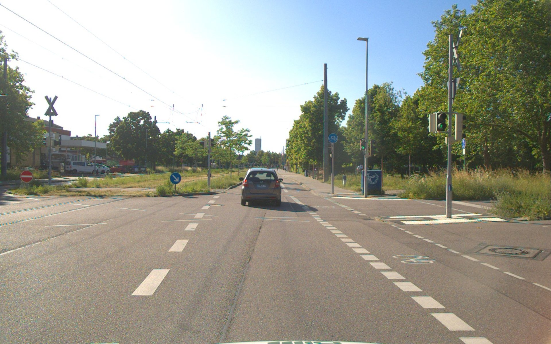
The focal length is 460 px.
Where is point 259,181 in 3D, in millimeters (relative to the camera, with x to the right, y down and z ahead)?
(-804, 466, 18410)

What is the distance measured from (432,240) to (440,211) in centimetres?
712

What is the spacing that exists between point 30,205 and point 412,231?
14483mm

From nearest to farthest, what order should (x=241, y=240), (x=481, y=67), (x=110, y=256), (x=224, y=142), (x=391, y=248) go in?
(x=110, y=256) → (x=391, y=248) → (x=241, y=240) → (x=481, y=67) → (x=224, y=142)

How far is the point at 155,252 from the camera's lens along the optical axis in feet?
28.0

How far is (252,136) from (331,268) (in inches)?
1906

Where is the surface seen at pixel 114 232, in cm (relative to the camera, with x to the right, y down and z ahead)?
(-399, 144, 1115)

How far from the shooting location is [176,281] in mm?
6342

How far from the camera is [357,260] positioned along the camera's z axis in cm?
797

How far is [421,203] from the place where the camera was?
20.4 metres

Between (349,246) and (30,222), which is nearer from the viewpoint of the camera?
(349,246)

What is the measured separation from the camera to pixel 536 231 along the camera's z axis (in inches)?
441

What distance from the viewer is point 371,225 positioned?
13.3m

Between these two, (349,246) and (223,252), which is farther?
(349,246)

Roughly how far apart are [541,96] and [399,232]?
2072 centimetres

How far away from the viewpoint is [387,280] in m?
6.44

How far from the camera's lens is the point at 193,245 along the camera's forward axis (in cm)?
919

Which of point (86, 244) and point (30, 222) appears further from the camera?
point (30, 222)

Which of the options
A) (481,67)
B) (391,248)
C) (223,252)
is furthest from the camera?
(481,67)

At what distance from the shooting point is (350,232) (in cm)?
1153

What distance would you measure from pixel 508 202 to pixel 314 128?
4215 cm

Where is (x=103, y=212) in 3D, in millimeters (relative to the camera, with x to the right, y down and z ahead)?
(-5856, 1377, 15348)

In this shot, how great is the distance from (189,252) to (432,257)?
4.40 metres
